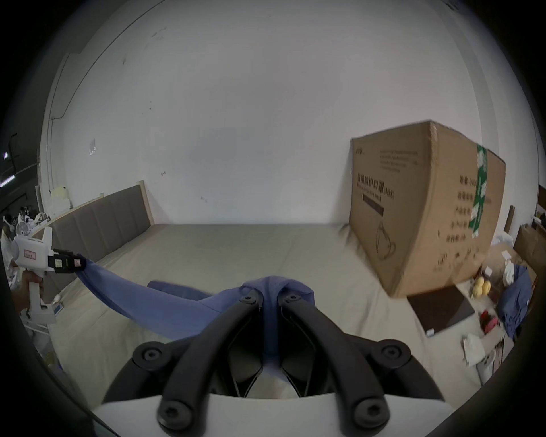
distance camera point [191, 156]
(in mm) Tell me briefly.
Roughly 916 millimetres from the viewpoint.
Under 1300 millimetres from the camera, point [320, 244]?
Yes
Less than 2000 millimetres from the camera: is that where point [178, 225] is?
Yes
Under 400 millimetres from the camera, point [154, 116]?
No
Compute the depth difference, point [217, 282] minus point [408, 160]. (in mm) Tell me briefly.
Estimated 212 millimetres.
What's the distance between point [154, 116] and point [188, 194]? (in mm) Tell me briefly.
Somewhere around 691 millimetres.
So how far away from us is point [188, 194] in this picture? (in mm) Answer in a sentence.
It's 1021 millimetres away.
